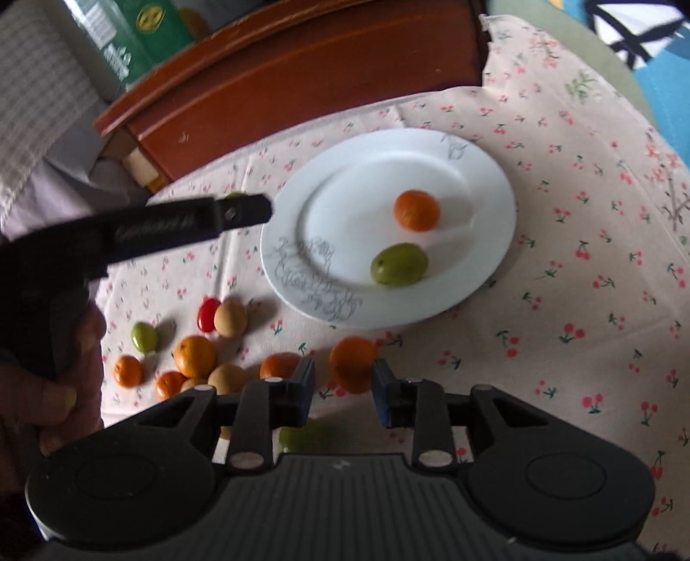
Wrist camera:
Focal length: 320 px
7 cm of clearance, enough for the green fruit at column 399, row 266? Answer in JSON. -> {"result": true}
Tell me: the green fruit at column 399, row 266 or the white plate, which is nearer the camera? Answer in JSON. -> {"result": "green fruit"}
Compute the depth of the cloth at column 576, row 326 in camera coordinates. Give it in centimeters. Answer in JSON. -> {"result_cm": 15.7}
Estimate depth: the orange fruit at column 415, row 209. Give it in centimeters. Answer in JSON. -> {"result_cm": 21.0}
